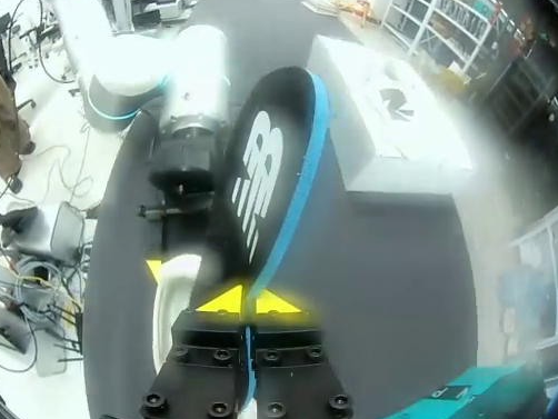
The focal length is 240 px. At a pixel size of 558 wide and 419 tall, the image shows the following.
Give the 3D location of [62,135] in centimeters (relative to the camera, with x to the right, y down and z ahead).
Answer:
(-161.9, -56.1, 114.1)

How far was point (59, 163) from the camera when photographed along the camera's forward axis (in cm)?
104.2

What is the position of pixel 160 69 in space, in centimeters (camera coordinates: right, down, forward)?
(-15.5, -19.0, 24.6)

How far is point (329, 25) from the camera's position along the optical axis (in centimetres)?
76.3

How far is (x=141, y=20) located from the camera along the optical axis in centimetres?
127.2

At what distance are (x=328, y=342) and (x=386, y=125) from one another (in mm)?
441

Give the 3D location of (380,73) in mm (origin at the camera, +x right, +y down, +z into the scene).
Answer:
(251, -314, 452)

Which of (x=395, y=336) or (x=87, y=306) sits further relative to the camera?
(x=395, y=336)

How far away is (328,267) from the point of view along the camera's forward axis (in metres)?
0.321

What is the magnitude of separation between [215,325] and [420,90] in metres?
0.600

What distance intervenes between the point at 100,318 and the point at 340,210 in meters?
0.393

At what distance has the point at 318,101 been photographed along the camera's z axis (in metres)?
0.079

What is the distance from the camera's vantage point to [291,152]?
8.7 centimetres

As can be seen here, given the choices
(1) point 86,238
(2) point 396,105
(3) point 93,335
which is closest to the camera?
(3) point 93,335

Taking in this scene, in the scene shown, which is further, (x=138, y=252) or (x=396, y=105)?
(x=396, y=105)

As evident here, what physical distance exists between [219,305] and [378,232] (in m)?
0.327

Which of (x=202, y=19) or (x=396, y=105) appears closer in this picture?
(x=396, y=105)

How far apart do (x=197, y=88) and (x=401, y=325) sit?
1.480 feet

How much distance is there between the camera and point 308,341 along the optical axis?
0.258 feet

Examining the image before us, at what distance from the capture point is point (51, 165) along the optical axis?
102.4cm

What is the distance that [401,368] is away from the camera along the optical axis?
270 mm

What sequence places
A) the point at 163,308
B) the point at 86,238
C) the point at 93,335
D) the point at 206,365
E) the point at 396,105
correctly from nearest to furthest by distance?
the point at 206,365 → the point at 163,308 → the point at 93,335 → the point at 396,105 → the point at 86,238

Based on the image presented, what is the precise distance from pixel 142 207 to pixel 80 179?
1.289m
